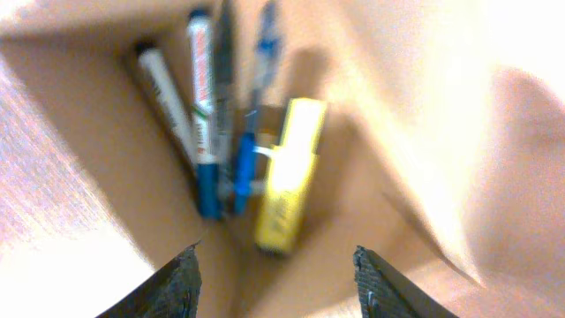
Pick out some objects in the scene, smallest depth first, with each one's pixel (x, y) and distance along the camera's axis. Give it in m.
blue pen: [199, 31], 0.191 m
white marker: [198, 30], 0.191 m
white marker: [151, 59], 0.196 m
yellow block: [292, 163], 0.201 m
blue pen: [268, 45], 0.203 m

